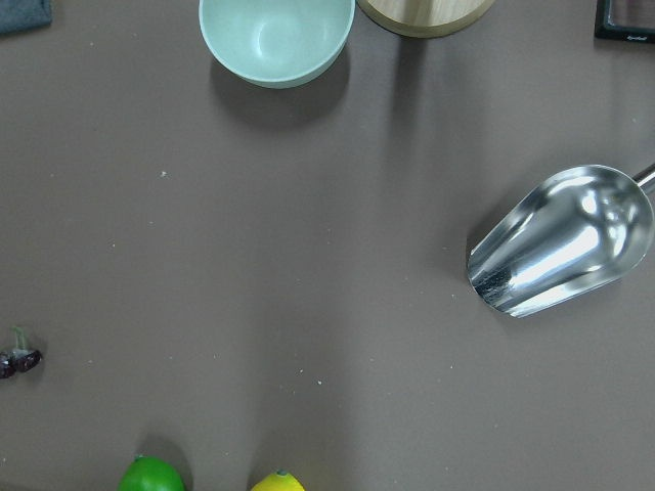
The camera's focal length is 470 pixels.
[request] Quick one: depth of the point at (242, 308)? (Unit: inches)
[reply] About 17.4 inches.
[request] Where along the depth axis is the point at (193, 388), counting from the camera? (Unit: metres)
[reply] About 0.440 metres.
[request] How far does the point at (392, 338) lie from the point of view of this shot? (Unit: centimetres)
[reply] About 42.7 centimetres.
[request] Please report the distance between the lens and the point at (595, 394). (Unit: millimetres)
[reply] About 407 millimetres.
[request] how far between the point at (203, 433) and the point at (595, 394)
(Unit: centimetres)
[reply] About 34.9 centimetres.
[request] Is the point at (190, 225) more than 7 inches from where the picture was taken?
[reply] Yes.
